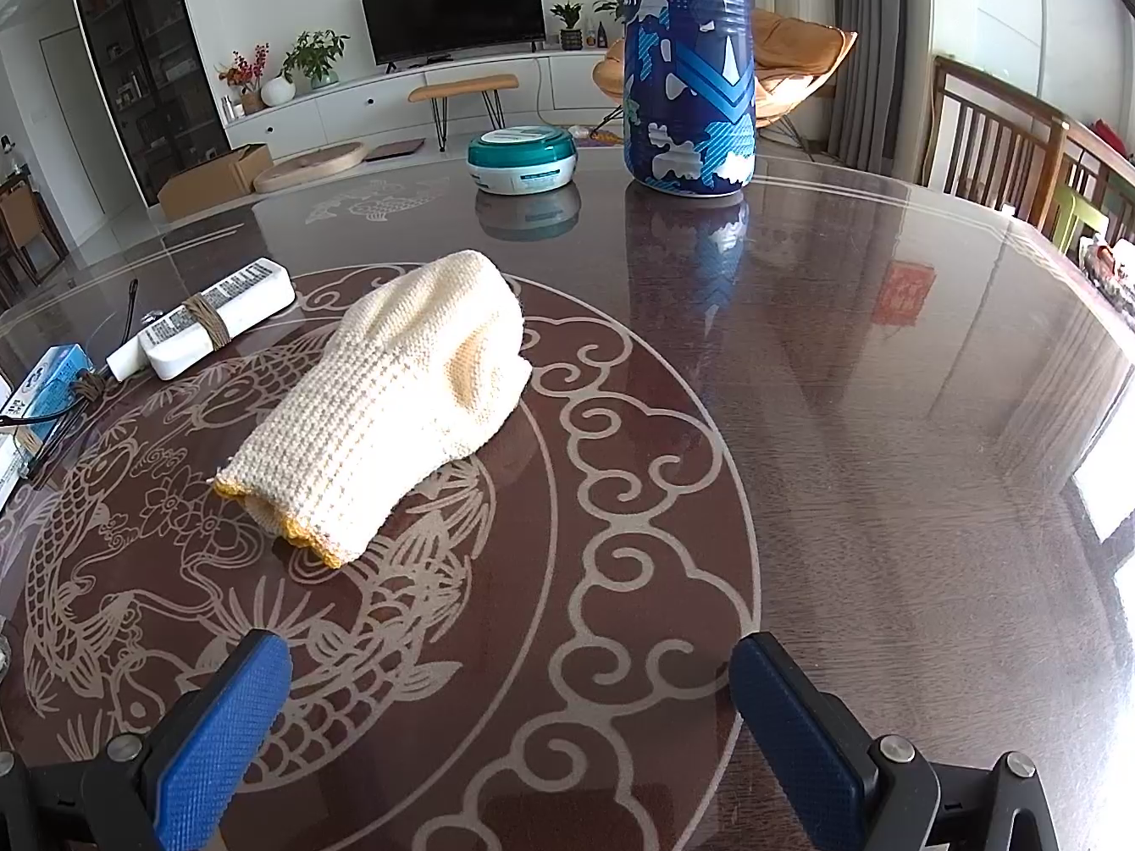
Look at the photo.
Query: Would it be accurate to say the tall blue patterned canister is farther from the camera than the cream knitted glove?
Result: yes
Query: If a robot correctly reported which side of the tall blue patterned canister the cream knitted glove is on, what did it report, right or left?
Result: left
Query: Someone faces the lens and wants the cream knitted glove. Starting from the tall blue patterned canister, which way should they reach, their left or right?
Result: right
